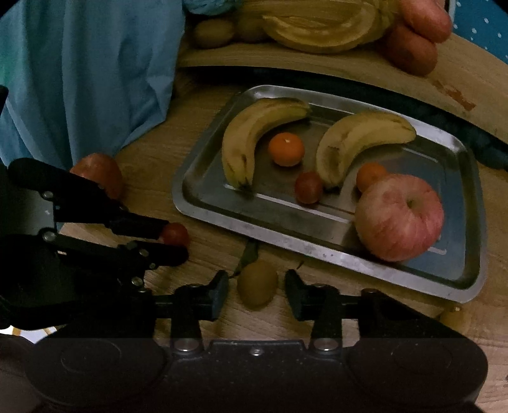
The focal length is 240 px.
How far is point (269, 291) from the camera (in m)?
0.15
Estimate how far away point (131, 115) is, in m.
0.27
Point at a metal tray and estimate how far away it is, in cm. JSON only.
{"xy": [450, 271], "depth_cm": 14.8}
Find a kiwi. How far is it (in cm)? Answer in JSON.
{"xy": [212, 33], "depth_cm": 25.4}
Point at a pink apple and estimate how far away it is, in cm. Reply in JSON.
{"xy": [399, 215], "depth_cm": 12.6}
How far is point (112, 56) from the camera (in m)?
0.20
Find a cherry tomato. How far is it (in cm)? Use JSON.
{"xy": [173, 234], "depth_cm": 17.4}
